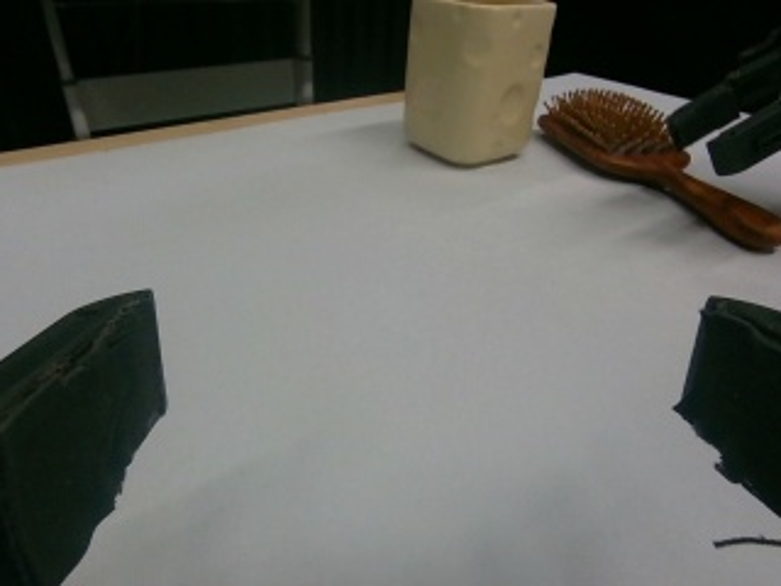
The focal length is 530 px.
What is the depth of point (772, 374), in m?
0.074
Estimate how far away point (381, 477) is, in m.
0.175
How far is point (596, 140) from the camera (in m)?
0.405
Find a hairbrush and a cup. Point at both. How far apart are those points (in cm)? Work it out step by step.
Hairbrush: pixel (662, 157), depth ≈ 38.8 cm
Cup: pixel (479, 74), depth ≈ 36.1 cm
Difference across the image ≈ 14.9 cm
Depth difference = 38.8 - 36.1 = 2.7 cm
Total distance = √(difference across the image² + depth difference²) = √(14.9² + 2.7²) = 15.1 cm
